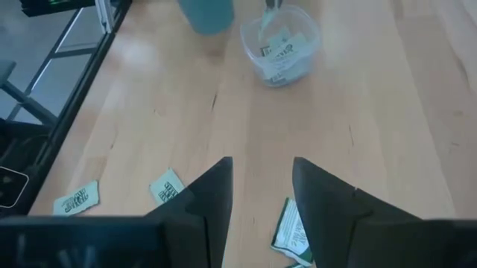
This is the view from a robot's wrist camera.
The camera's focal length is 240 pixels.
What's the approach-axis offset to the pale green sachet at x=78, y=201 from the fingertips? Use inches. 6.0 in forward.
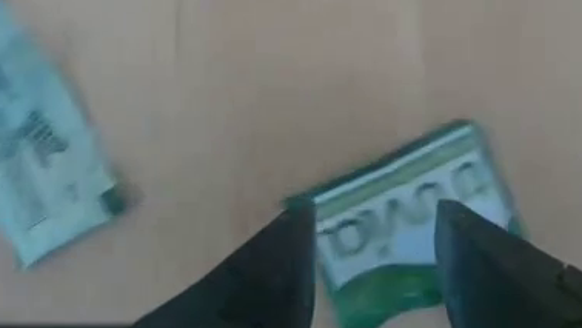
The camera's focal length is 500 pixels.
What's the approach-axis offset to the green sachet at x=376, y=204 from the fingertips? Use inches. 0.5 in forward.
